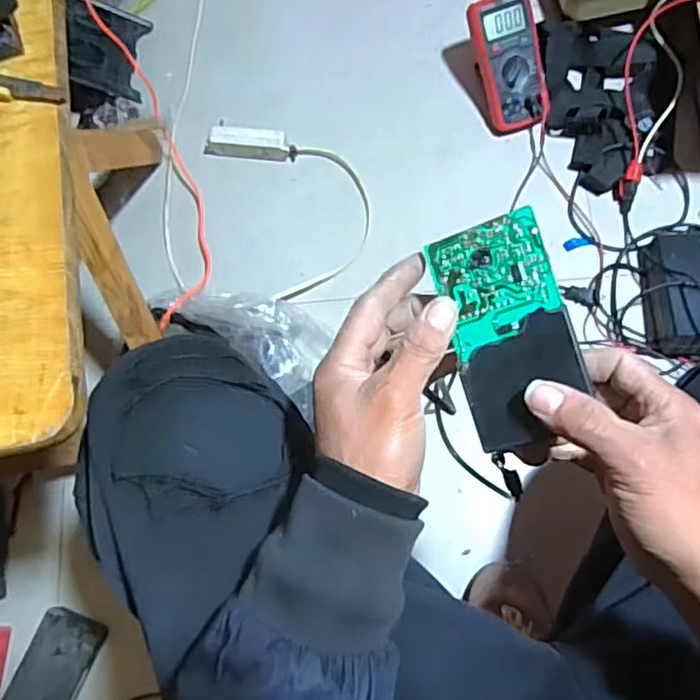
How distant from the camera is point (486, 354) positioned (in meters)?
0.353

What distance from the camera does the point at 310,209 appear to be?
3.236 ft

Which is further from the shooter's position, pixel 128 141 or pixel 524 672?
pixel 128 141

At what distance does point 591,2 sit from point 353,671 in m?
0.990

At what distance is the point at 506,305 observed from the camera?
352 mm

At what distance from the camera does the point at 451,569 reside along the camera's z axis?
0.820 meters

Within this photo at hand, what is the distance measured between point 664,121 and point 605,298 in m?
0.292

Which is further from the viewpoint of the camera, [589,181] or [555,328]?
[589,181]

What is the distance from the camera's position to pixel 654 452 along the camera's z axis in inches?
11.79

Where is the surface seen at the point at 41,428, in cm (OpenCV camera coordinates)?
(-16.7, 4.3, 35.7)

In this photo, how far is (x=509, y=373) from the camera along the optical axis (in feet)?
1.136

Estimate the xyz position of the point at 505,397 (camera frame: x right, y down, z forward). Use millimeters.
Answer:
(88, 27, 347)

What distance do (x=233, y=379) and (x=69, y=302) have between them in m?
0.102

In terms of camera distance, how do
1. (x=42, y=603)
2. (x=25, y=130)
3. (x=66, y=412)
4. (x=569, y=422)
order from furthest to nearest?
1. (x=42, y=603)
2. (x=25, y=130)
3. (x=66, y=412)
4. (x=569, y=422)

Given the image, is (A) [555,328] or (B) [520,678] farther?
(B) [520,678]

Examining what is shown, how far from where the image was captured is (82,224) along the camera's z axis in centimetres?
65.2

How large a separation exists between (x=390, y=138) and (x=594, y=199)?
1.096 feet

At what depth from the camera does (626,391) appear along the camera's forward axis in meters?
0.347

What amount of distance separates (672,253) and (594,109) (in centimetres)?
24.1

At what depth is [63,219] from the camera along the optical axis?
392 millimetres

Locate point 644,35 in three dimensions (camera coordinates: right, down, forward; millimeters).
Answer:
(448, -475, 944)

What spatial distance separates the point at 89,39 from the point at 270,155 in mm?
310

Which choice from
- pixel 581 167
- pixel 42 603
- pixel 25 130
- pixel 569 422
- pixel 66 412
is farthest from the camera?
pixel 581 167
